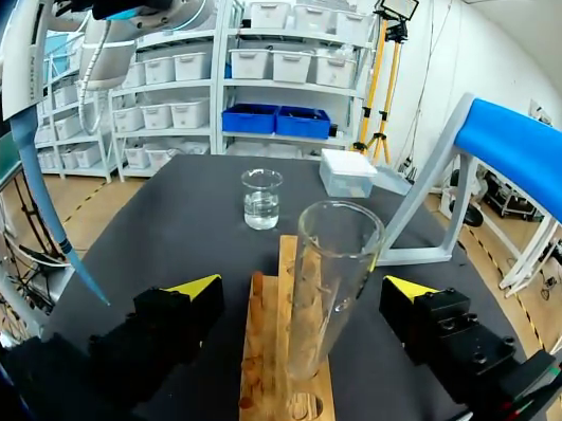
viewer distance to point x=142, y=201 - 41.3 cm
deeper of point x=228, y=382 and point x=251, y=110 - Point x=251, y=110
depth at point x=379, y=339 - 20.8 cm
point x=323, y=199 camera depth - 46.6 cm
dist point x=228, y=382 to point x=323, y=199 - 38.4 cm
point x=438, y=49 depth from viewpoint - 151.5 cm
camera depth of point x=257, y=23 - 121.1 cm
